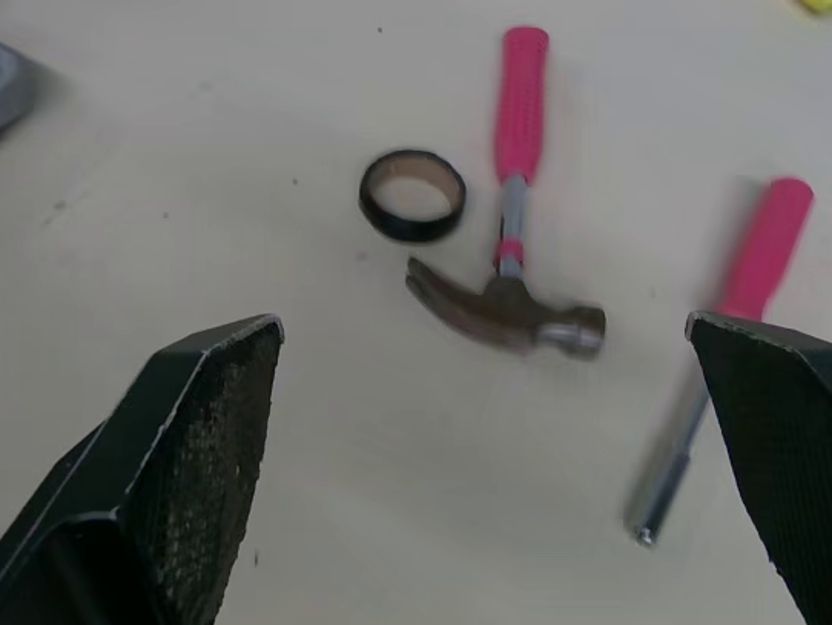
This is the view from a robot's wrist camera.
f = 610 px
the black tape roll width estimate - 1.7 inches
